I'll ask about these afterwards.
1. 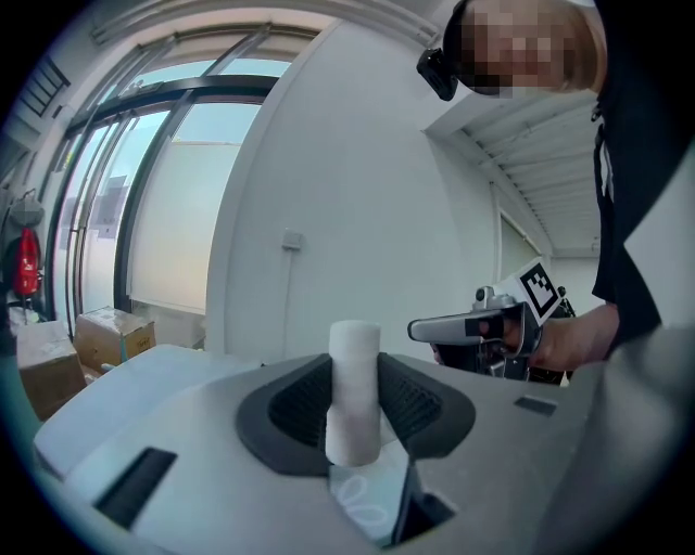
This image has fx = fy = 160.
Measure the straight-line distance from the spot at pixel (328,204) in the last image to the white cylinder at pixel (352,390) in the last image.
Straight line: 0.833 meters.
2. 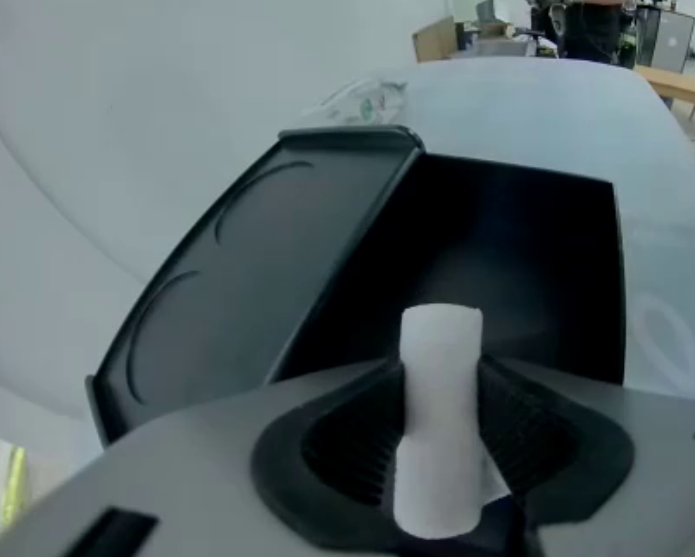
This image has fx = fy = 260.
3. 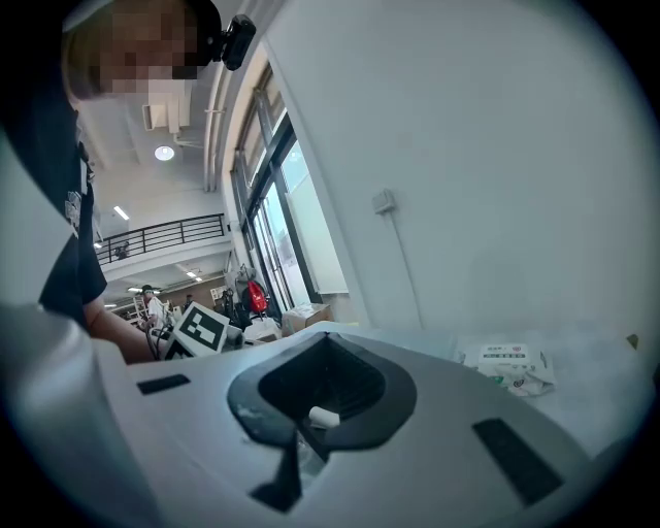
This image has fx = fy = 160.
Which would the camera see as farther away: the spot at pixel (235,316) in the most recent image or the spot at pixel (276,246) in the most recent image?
The spot at pixel (235,316) in the most recent image is farther.
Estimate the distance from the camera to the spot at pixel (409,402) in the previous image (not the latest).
Roughly 0.098 meters.
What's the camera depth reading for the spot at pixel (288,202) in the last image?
The depth is 1.798 meters.
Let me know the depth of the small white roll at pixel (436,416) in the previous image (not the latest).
Depth: 0.094 meters.
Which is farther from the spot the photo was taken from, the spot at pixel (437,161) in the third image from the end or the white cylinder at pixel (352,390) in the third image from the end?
It's the spot at pixel (437,161) in the third image from the end.
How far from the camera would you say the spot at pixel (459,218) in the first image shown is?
1.119 meters, roughly.
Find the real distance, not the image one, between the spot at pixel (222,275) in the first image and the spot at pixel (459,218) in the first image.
My estimate is 1.591 meters.
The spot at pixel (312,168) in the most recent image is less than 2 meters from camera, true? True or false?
true
